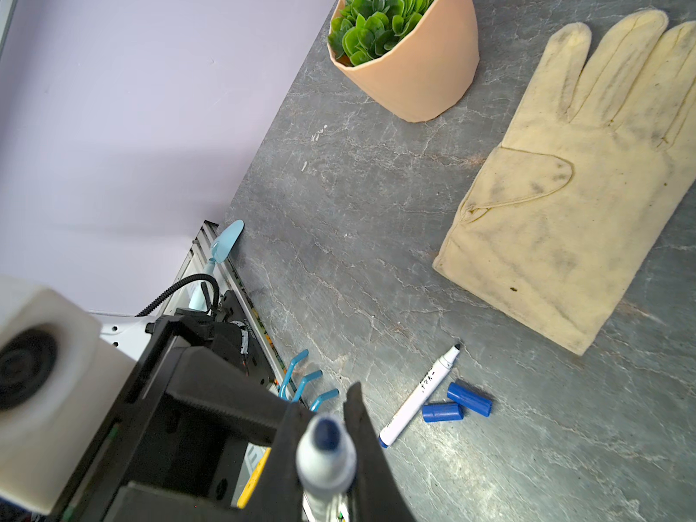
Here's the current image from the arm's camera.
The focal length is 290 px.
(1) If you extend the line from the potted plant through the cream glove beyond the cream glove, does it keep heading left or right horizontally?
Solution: Right.
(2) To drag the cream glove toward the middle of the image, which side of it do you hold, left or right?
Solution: Left.
